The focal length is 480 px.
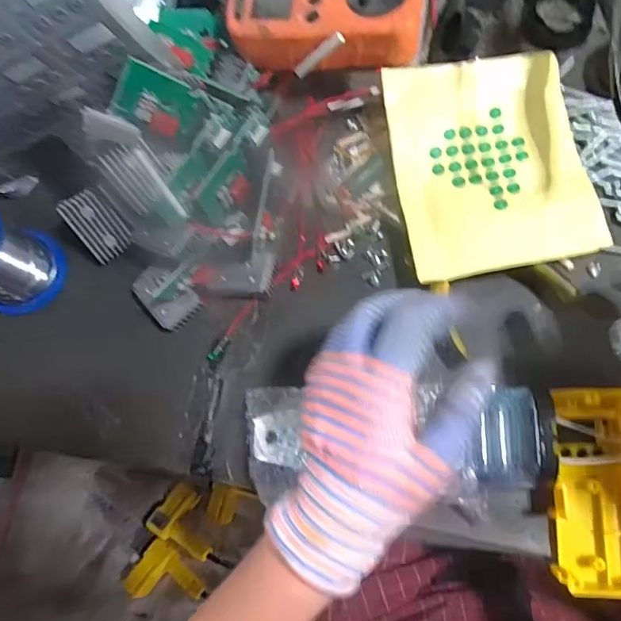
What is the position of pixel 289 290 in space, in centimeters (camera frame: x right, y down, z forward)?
(-1.3, -1.2, 35.6)

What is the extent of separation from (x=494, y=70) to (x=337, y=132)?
120mm

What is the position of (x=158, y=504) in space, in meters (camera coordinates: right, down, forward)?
(-0.334, 0.439, 1.075)

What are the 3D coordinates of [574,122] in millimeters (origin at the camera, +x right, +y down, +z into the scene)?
(192, -134, 346)

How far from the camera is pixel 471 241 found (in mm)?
327

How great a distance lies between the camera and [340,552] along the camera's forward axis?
21.4cm

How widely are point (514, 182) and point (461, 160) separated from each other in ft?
0.133

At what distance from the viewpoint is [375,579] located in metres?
0.359

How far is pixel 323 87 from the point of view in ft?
1.333

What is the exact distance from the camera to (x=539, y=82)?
35.0cm

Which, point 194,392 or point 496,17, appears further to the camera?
point 496,17

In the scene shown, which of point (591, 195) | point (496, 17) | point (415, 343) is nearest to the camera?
point (415, 343)

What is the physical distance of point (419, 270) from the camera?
0.321 m

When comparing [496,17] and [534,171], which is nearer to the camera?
[534,171]

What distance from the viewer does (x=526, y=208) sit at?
327mm

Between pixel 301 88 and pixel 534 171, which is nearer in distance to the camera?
pixel 534 171

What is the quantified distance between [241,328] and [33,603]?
1.204 meters

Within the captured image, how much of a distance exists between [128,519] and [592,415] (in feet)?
3.382

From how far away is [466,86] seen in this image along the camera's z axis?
0.353 m

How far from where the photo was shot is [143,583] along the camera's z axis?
1037mm

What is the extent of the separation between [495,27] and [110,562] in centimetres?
122.8

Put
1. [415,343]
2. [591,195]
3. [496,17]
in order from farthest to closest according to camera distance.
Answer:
1. [496,17]
2. [591,195]
3. [415,343]

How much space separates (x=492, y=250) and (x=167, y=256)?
0.222 metres
